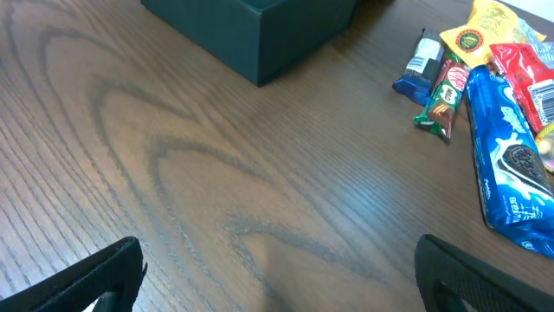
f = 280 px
In the pointing direction, the distance still to close between the jaws and the yellow snack packet located at (493, 27) is 297 millimeters.
The end effector points straight at the red packet located at (530, 76) after shifting 263 millimeters right and 25 millimeters up.
The planar move that aligns the end effector with the yellow snack packet located at (493, 27) is 261 millimeters right and 72 millimeters up.
